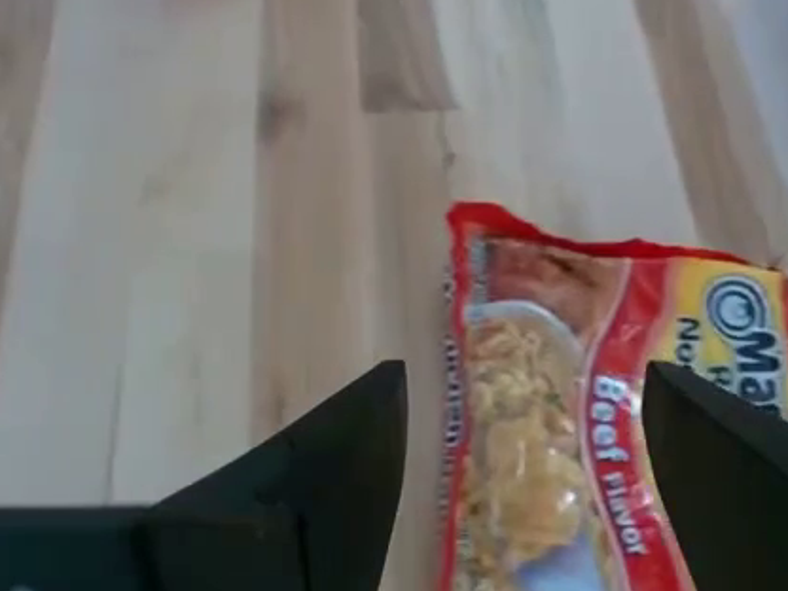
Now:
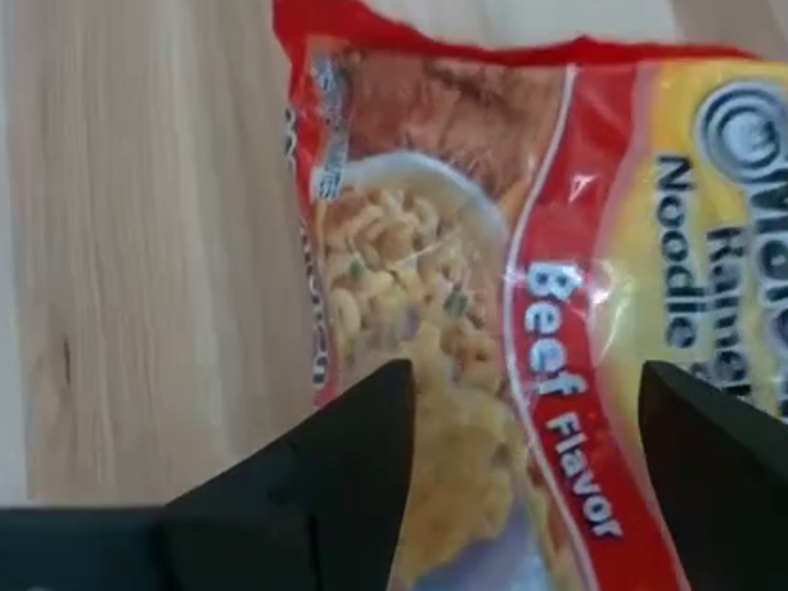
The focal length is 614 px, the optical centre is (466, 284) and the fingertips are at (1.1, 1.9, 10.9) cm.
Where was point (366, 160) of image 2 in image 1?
[498, 303]
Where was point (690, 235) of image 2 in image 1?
[696, 368]
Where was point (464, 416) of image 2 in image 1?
[552, 468]
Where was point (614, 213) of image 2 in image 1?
[650, 350]
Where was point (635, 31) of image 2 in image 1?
[668, 235]
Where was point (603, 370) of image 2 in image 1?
[638, 447]
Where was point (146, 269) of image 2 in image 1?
[337, 357]
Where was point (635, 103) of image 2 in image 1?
[666, 283]
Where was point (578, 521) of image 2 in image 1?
[618, 542]
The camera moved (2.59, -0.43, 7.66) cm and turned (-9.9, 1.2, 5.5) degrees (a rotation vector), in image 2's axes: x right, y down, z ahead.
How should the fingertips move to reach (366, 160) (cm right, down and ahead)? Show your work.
Same point in image 1: (498, 303)
Lens distortion: small
Corrected for the turn = (498, 303) rotated by (9.9, -1.2, -5.5) degrees = (482, 194)
Parallax in x = 482 - 366 = 116 px
Pixels from centre = 482 - 466 = 16 px
Depth = (focal length × move right - pixels from centre × move ahead) / parallax = (614 × 2.59 - 16 × 7.66) / 116 = (1590.26 - 122.56) / 116 = 1467.7 / 116 = 12.7 cm
Right of the camera = (x - centre x) × depth / focal length = (366 - 466) × 12.7 / 614 = -2.1 cm
Down from the camera = (y - centre y) × depth / focal length = (160 - 284) × 12.7 / 614 = -2.6 cm
From the fingertips = (right, down, depth) - fingertips = (-2.1, -2.6, 12.7) - (1.1, 1.9, 10.9) = (-3.2, -4.5, 1.8) cm
Would the fingertips close on that exact spot? no
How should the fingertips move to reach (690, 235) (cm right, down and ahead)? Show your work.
Same point in image 1: (696, 368)
Lens distortion: small
Corrected for the turn = (696, 368) rotated by (9.9, -1.2, -5.5) degrees = (682, 240)
Parallax in x = 682 - 690 = -8 px, too small to triangulate
Depth ≈ 12.1 cm
Right of the camera = (x - centre x) × depth / focal length = (690 - 466) × 12.1 / 614 = 4.4 cm
Down from the camera = (y - centre y) × depth / focal length = (235 - 284) × 12.1 / 614 = -1.0 cm
From the fingertips = (right, down, depth) - fingertips = (4.4, -1.0, 12.1) - (1.1, 1.9, 10.9) = (3.3, -2.9, 1.2) cm
Would the fingertips close on that exact spot? no
